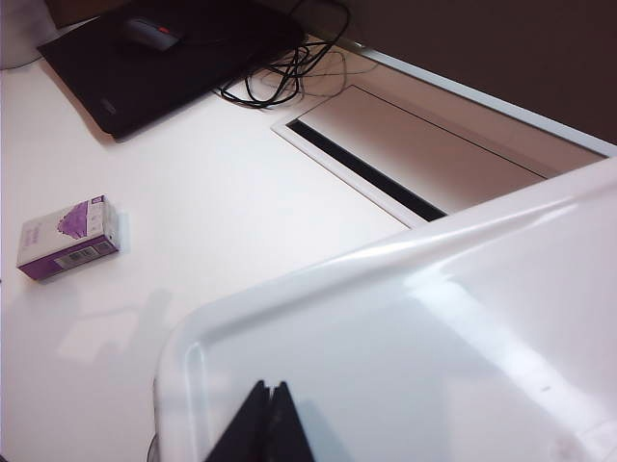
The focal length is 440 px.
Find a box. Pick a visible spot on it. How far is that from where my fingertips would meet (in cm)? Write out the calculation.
Where the fingertips would meet: at (273, 400), depth ≈ 9.6 cm
Box: at (68, 239), depth ≈ 35.4 cm
Forward = object depth - fingertip depth = 35.4 - 9.6 = 25.8 cm
Right of the fingertips ≈ -18.8 cm
Down from the fingertips ≈ -2.9 cm
Distance = sqrt(forward^2 + right^2 + down^2) = sqrt(25.8^2 + (-18.8)^2 + (-2.9)^2) = 32.1 cm
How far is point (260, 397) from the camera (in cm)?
9.1
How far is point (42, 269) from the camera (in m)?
0.359
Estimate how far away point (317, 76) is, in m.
0.503
